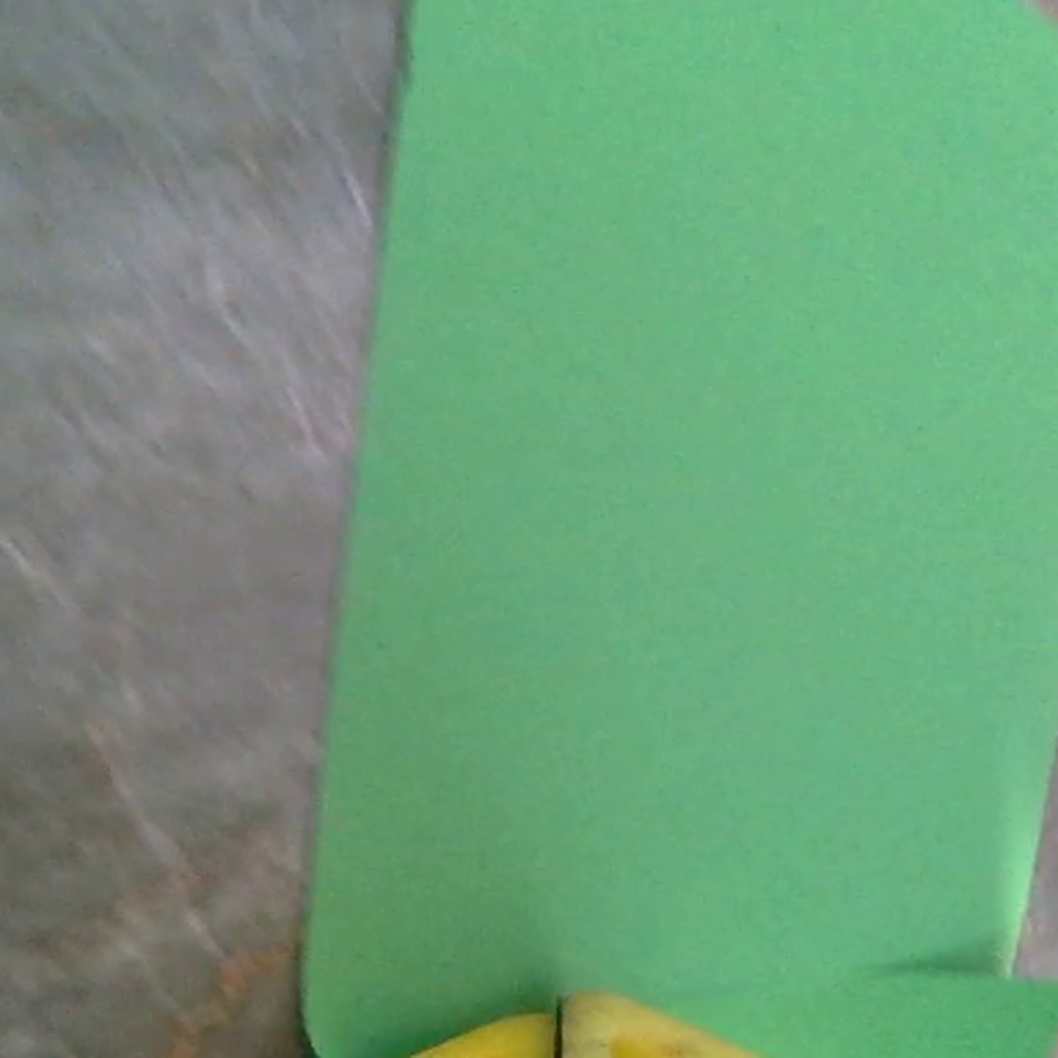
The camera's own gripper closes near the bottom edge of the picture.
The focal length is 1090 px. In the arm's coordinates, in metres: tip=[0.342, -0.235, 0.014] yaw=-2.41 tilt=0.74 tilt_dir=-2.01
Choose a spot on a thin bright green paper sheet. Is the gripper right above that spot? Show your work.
Thin bright green paper sheet: at (756, 332)
Going straight down, the gripper lands at: (561, 1044)
Gap right in the picture ≈ 0.023 m
Gap up in the picture ≈ 0.061 m
Picture right, in the arm's axes = (cos(yaw), sin(yaw)) = (cos(-2.41), sin(-2.41)) = (-0.744, -0.668)
Picture up, in the arm's axes = (-sin(yaw), cos(yaw)) = (0.668, -0.744)
Move = gap right × picture right + gap up × picture up = 0.023 × (-0.744, -0.668) + 0.061 × (0.668, -0.744) = (0.024, -0.061) m
New position = tip + move = (0.342, -0.235) + (0.024, -0.061) = (0.366, -0.296) m
Distance to move = √(0.024² + (-0.061)²) = 0.066 m
Lined up (within 0.02 m)? 0.066 ≥ 0.02, so no
